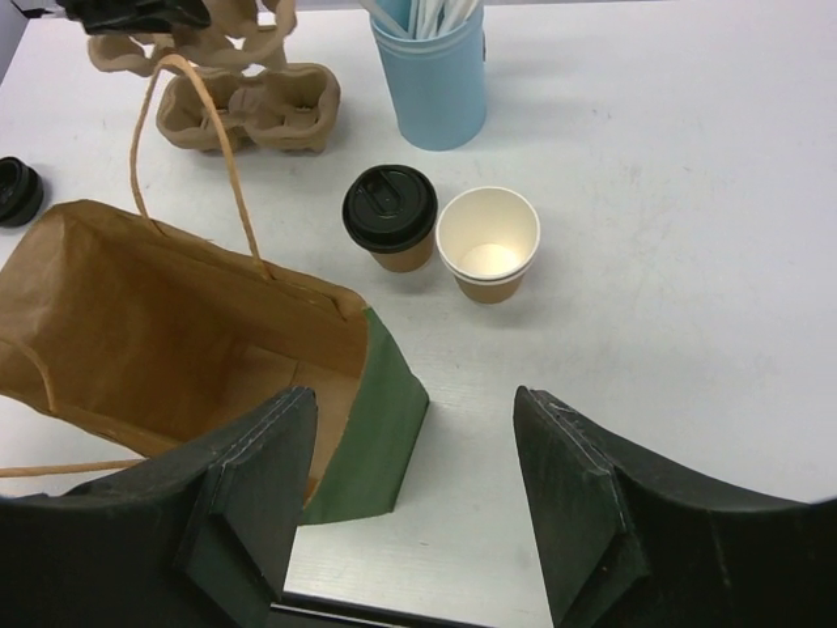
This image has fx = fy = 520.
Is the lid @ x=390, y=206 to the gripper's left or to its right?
left
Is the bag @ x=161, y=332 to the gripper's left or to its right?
left
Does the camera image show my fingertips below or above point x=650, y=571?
above
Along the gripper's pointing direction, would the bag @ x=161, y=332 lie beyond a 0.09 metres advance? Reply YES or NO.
YES
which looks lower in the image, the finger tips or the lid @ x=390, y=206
the finger tips
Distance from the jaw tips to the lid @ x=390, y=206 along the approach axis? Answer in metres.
0.290 metres
